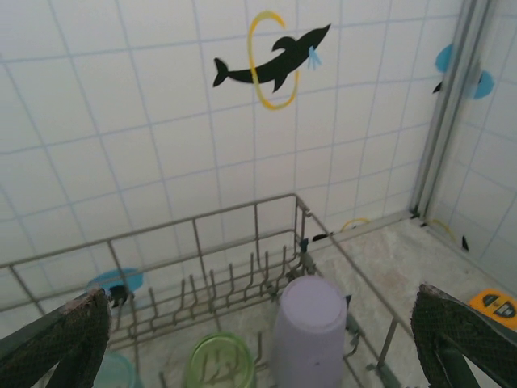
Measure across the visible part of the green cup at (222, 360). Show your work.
Physical size: about 5.9 cm
Edges: (189, 360), (253, 360)
Size in the image = 253 - 189 = 64 px
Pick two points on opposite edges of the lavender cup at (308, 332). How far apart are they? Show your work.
Physical size: about 6.7 cm
Edges: (274, 329), (344, 336)
Size in the image = sqrt((344 - 274)^2 + (336 - 329)^2) = 70 px
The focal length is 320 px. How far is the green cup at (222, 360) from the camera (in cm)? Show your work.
Depth = focal length * physical size / size in the image = 320 * 5.9 / 64 = 29.5 cm
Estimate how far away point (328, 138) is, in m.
0.533
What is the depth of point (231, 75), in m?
0.419
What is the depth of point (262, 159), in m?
0.503
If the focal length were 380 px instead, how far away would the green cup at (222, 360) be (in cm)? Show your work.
Depth = focal length * physical size / size in the image = 380 * 5.9 / 64 = 35.0 cm
